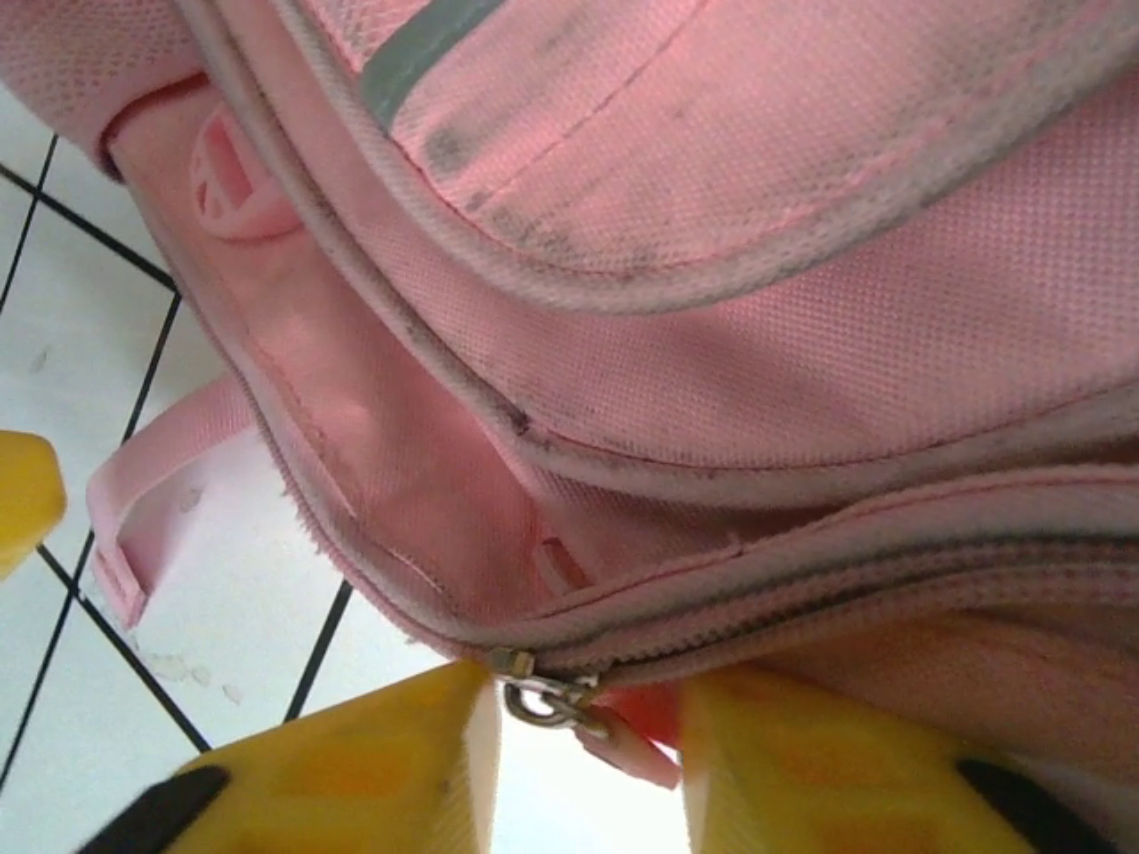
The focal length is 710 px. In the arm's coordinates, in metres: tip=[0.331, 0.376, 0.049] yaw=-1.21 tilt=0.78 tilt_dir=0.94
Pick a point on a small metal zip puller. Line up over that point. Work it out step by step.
Small metal zip puller: at (566, 701)
Spot straight below the gripper: (584, 693)
Error right in the picture ≈ 0.003 m
Error up in the picture ≈ 0.001 m
Picture right, in the arm's axes = (cos(yaw), sin(yaw)) = (cos(-1.21), sin(-1.21)) = (0.353, -0.936)
Picture up, in the arm's axes = (-sin(yaw), cos(yaw)) = (0.936, 0.353)
Move = error right * picture right + error up * picture up = 0.003 * (0.353, -0.936) + 0.001 * (0.936, 0.353) = (0.002, -0.002) m
Target = tip + move = (0.331, 0.376) + (0.002, -0.002) = (0.333, 0.374) m
Length of the move = sqrt(0.002^2 + (-0.002)^2) = 0.003 m
Lined up already (within 0.02 m)? 0.003 < 0.02, so yes
